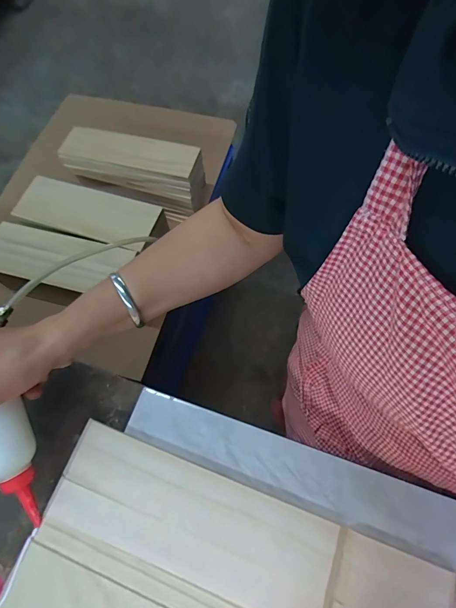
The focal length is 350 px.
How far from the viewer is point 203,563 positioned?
1.050 ft

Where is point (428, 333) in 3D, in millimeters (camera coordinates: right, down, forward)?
(105, 16, 182)

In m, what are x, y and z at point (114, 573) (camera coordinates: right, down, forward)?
(-0.103, 0.245, 0.322)

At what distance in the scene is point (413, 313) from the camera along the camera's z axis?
182 mm

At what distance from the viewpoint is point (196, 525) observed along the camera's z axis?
330mm

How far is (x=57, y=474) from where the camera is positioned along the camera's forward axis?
1.224 feet

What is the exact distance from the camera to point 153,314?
356mm

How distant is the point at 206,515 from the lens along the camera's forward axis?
33.2 centimetres

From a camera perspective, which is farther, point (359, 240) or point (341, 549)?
point (341, 549)

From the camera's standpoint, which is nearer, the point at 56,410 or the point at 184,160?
the point at 56,410

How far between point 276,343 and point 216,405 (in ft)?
0.887

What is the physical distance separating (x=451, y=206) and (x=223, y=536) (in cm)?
32.6

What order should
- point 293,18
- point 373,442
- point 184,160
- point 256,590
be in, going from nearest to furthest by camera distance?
point 293,18
point 256,590
point 373,442
point 184,160

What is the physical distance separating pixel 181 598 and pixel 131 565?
0.175ft

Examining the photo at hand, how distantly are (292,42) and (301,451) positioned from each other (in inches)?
13.39

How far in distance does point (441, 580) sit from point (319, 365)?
0.224 meters

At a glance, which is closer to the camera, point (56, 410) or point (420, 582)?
point (420, 582)

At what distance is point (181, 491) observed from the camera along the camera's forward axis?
33.9 centimetres

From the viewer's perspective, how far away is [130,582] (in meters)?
0.318

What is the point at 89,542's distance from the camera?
0.331 m

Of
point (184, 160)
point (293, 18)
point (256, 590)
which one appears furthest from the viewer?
point (184, 160)

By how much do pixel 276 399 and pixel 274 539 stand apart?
760mm

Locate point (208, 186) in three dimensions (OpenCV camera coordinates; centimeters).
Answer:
(-4.5, -27.3, 80.9)
